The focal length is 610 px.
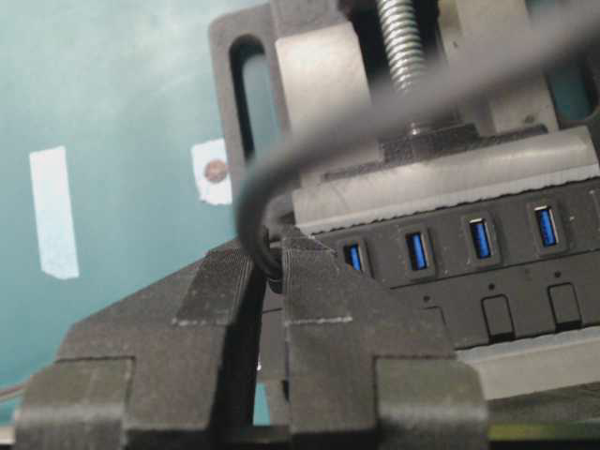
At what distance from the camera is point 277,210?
24.6 cm

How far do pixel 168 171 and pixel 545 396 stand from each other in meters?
0.181

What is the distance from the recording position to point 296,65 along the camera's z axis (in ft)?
0.803

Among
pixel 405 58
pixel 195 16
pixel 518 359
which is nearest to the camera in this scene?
pixel 518 359

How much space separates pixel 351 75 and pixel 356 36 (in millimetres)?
17

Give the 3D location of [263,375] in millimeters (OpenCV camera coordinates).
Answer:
(-11, 47, 201)

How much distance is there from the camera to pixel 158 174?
279 mm

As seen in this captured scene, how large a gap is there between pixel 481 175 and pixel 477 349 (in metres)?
0.057

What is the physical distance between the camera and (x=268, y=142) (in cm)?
27.4

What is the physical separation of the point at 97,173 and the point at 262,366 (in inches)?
5.37

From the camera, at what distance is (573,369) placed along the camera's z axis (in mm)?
188

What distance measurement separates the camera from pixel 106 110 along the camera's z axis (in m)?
0.288

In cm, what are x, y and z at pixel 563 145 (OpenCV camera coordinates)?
(8.7, -2.8, 19.9)

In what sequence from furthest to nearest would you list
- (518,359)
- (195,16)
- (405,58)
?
(195,16) → (405,58) → (518,359)

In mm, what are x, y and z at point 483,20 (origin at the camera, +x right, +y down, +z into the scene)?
(72, -82, 235)

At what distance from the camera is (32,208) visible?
0.941ft

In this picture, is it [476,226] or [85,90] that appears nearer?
[476,226]

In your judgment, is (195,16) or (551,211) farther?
(195,16)

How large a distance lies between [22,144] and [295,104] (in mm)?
141

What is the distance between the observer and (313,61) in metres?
0.244

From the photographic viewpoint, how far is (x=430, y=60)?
24.8 centimetres

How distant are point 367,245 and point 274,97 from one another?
0.310 ft
